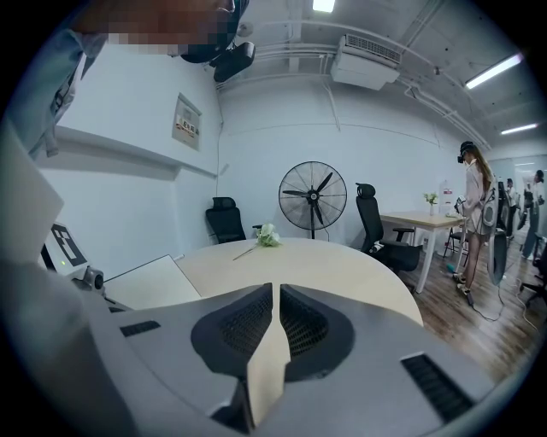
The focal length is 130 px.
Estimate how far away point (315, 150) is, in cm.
171.0
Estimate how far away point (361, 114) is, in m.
1.57
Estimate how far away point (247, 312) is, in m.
0.07
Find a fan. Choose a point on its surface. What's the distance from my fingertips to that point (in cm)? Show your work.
Where the fingertips would meet: pixel (270, 279), depth: about 10.7 cm
Fan: pixel (312, 190), depth: about 145.3 cm
Ahead = object depth - fingertip depth = 145.3 - 10.7 = 134.6 cm
Right of the fingertips: about 40.4 cm
Down from the fingertips: about -38.5 cm
Total distance = sqrt(ahead^2 + right^2 + down^2) = sqrt(134.6^2 + 40.4^2 + (-38.5)^2) = 145.7 cm
